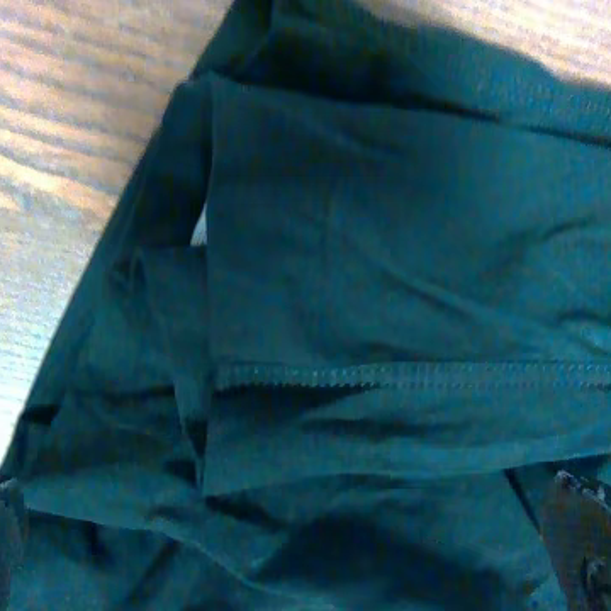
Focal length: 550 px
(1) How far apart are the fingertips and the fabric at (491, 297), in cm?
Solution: approx 17.2 centimetres
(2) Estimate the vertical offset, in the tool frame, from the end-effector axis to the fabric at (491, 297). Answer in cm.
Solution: down: 2.9 centimetres
